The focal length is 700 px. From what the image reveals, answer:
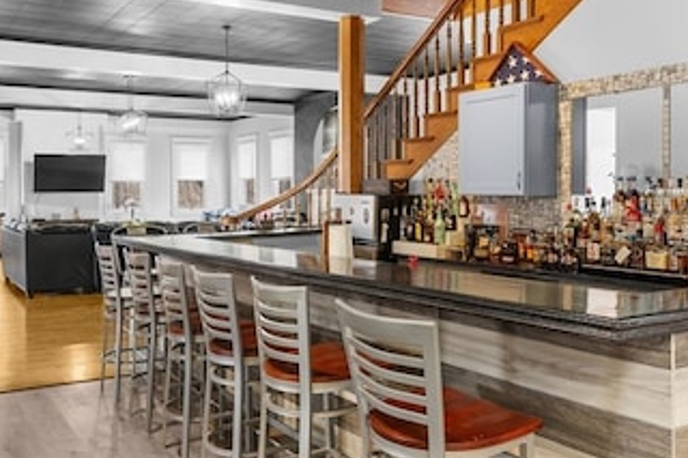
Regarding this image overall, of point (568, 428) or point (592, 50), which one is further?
point (592, 50)

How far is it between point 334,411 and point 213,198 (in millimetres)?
14620

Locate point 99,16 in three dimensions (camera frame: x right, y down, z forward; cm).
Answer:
(-283, -247, 784)

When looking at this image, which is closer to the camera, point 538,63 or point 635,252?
point 635,252

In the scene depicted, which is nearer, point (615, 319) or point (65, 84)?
point (615, 319)

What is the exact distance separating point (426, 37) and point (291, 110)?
943cm

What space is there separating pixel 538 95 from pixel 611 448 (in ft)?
10.9

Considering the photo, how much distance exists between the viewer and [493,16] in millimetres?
5714

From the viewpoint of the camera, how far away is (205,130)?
16.9m

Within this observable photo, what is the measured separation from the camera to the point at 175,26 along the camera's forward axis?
844cm

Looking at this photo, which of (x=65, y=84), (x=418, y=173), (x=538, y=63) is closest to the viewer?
(x=538, y=63)

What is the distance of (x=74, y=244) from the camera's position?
9.50 metres

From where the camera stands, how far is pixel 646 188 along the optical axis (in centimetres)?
462

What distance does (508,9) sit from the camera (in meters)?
5.57

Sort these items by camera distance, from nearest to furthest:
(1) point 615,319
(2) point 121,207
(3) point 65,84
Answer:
(1) point 615,319 → (3) point 65,84 → (2) point 121,207

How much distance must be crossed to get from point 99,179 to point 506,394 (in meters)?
13.7

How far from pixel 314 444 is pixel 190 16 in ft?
19.6

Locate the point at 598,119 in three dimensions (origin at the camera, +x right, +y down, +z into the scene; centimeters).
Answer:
(166, -73, 495)

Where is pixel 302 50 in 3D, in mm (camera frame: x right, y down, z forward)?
(-632, -2563, 10096)

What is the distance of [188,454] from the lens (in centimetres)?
364

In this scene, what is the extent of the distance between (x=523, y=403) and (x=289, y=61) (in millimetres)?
9171

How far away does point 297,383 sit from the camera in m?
2.70

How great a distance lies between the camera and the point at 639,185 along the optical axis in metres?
4.65
